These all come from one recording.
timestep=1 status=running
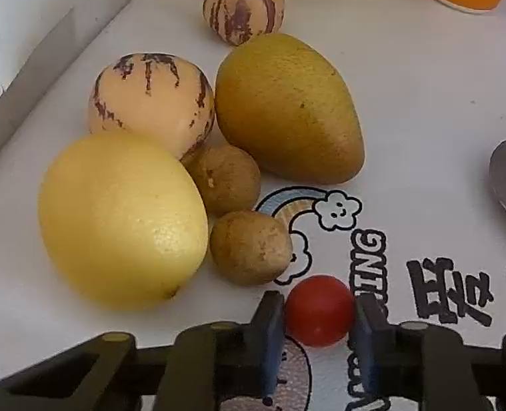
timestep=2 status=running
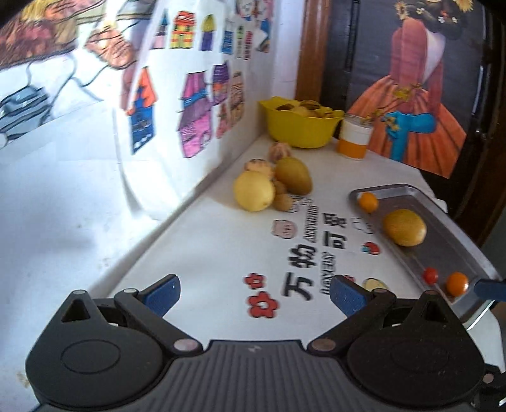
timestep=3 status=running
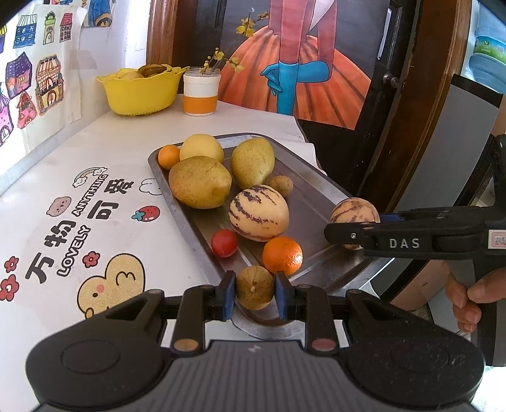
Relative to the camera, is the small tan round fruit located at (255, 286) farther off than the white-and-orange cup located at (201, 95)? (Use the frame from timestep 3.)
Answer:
No.
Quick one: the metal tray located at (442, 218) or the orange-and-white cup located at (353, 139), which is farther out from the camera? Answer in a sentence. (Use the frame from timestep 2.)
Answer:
Of the orange-and-white cup located at (353, 139) and the metal tray located at (442, 218), the one with the larger depth is the orange-and-white cup.
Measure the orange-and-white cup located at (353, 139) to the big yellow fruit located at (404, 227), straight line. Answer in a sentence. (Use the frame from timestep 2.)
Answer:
The Euclidean distance from the orange-and-white cup located at (353, 139) to the big yellow fruit located at (404, 227) measures 12.4 in.
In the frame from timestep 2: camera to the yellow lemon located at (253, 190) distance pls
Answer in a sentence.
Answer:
The estimated depth of the yellow lemon located at (253, 190) from the camera is 12.2 in.
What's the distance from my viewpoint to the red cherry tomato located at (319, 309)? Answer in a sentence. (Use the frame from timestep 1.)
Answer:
The red cherry tomato located at (319, 309) sits 5.0 in from the camera.
